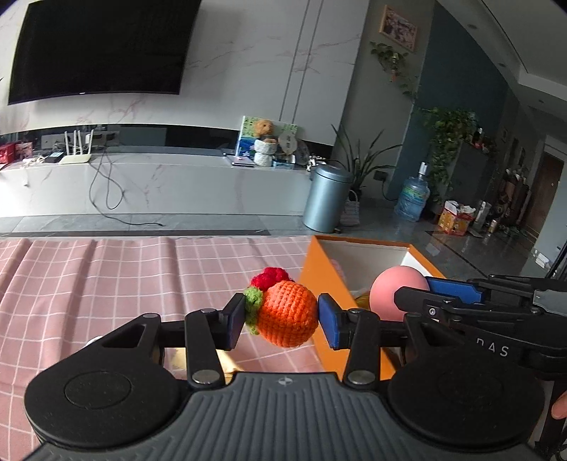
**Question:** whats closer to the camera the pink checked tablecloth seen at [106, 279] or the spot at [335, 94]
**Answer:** That would be the pink checked tablecloth seen at [106, 279].

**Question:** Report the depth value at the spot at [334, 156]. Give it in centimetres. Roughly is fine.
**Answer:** It's 201 cm away.

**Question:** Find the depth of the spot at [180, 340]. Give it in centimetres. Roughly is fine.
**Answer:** The depth is 9 cm.

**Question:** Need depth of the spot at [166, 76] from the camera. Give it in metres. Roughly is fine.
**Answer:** Close to 1.17 m.

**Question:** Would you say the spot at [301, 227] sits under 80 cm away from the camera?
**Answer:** No

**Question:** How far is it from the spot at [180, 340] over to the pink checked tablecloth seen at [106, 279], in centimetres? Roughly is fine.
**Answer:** They're about 38 cm apart.

